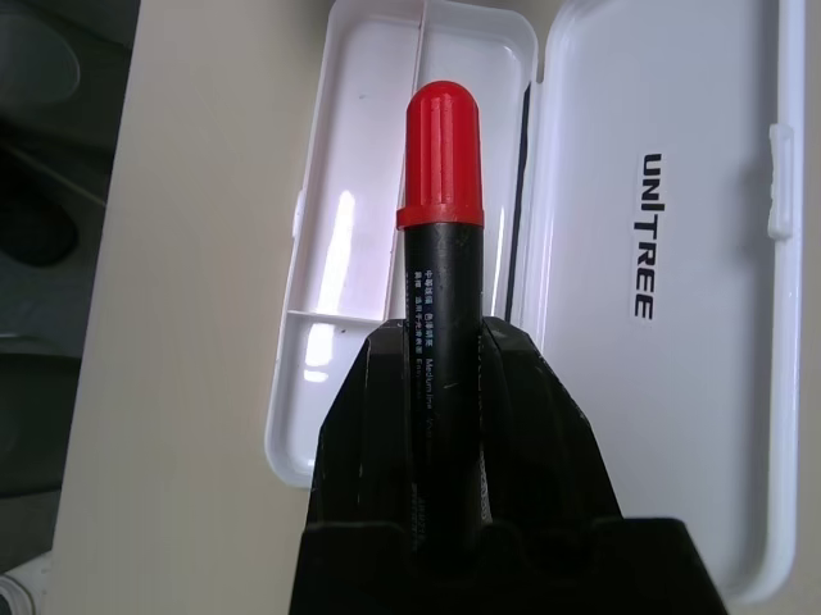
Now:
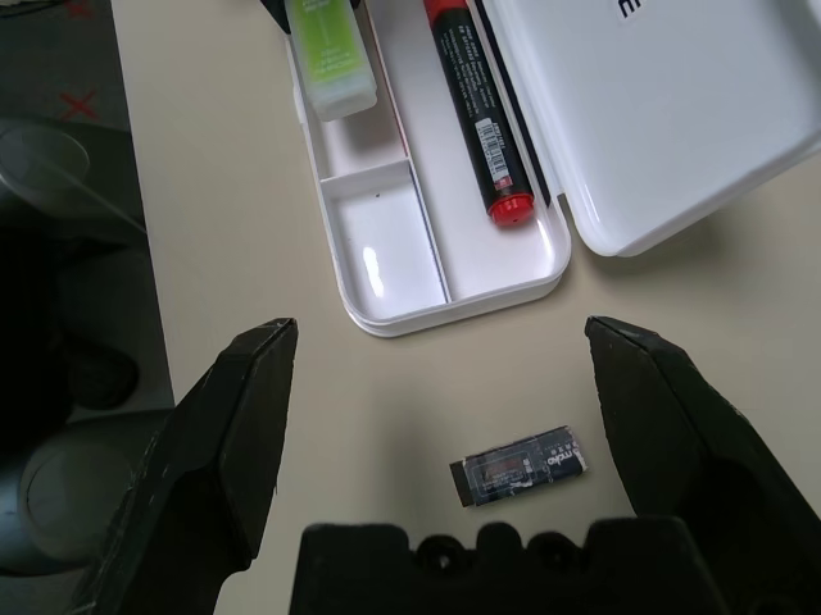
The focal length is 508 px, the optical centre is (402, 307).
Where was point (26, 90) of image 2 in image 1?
out of view
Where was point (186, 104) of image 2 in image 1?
[186, 153]
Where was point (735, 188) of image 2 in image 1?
hidden
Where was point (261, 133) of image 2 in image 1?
[251, 219]
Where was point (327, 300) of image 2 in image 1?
[254, 422]
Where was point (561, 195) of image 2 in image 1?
hidden
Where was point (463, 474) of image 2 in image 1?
out of view
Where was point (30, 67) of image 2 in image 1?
out of view
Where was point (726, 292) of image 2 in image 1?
hidden
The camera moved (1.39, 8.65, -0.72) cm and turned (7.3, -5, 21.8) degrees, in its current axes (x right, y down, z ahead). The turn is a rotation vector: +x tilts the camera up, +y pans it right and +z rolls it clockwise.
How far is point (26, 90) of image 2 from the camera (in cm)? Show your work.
Match in image 1: out of view, so can't triangulate
Depth ≈ 120.1 cm
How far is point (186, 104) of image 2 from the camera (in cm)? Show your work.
Match in image 1: (186, 153)
Lens distortion: small
Without the rotation = (186, 153) rotated by (-7.3, 5, -21.8) degrees = (212, 301)
Disparity in y = 301 - 104 = 197 px
Pixels from centre = 301 - 307 = -6 px
Depth = (focal length · move down - pixels from centre · move ahead) / disparity = (508 · 8.65 - (-6) · (-0.72)) / 197 = (4394.2 - 4.32) / 197 = 4389.88 / 197 = 22.3 cm
